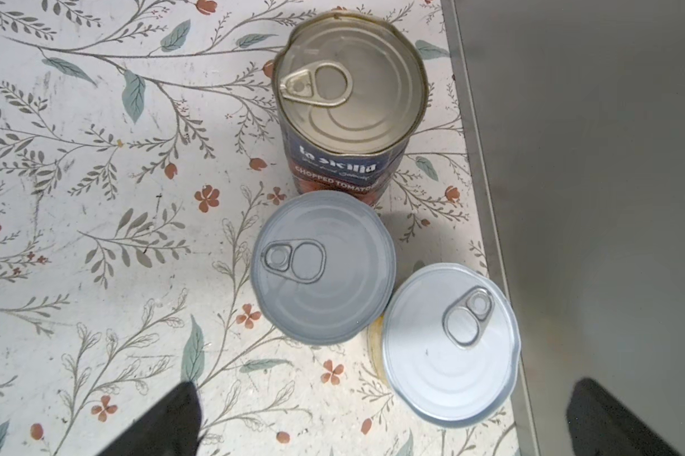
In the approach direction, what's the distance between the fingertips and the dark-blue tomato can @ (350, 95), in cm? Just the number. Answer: 11.7
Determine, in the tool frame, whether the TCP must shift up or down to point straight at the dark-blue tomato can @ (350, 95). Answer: up
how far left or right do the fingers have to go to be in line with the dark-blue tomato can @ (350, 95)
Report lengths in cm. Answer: 1.4 left
